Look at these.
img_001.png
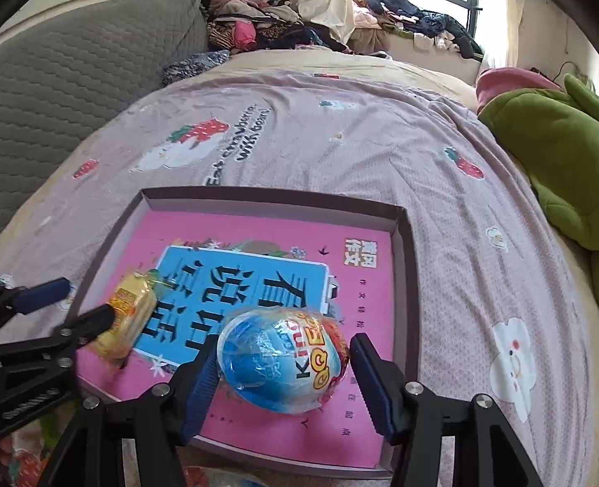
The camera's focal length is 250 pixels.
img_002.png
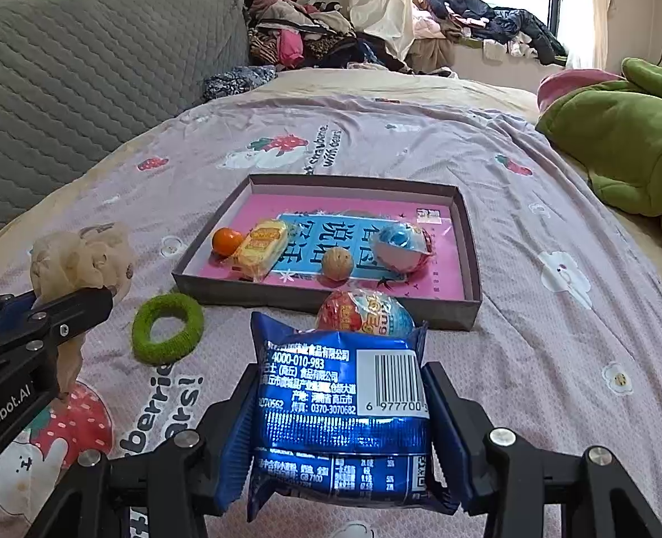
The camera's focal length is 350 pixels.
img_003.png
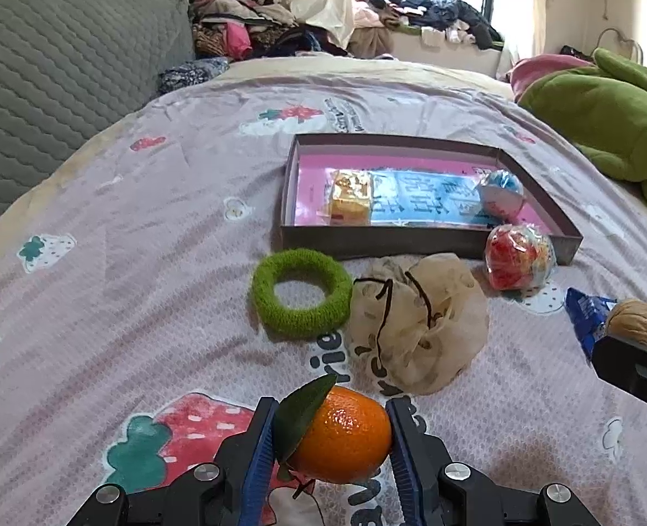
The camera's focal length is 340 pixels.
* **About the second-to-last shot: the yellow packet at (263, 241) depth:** 367 millimeters
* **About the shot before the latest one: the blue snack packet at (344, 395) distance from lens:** 94 millimeters
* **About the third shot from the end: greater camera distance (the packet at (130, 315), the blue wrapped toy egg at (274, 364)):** the packet
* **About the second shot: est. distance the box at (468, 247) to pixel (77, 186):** 761 millimeters
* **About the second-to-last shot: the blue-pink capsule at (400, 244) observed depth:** 316 millimeters
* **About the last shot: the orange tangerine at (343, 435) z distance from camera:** 87 millimeters
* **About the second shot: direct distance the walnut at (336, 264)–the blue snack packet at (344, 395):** 246 millimeters
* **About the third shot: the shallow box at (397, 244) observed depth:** 280 millimeters
